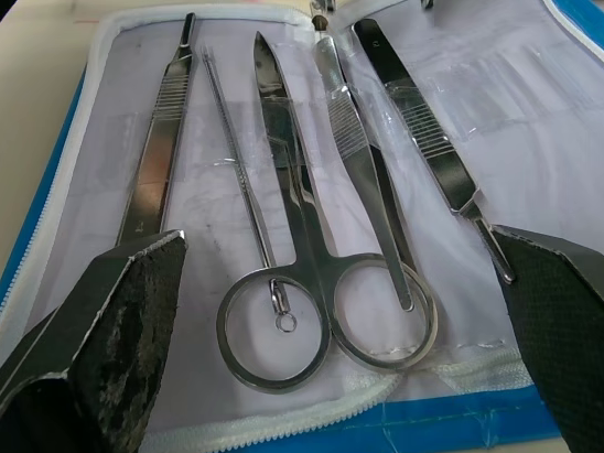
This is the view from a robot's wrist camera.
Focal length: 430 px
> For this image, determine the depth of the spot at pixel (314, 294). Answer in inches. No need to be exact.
I'd say 4 inches.
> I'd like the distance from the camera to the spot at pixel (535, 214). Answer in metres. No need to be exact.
Its depth is about 0.11 metres.
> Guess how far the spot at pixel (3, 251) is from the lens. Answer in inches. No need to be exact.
The spot at pixel (3, 251) sits about 4 inches away.
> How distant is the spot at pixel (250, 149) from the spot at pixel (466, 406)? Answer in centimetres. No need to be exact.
Roughly 9 centimetres in a straight line.
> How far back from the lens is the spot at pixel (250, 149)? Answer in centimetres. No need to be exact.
13 centimetres.
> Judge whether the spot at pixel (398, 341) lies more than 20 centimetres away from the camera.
no
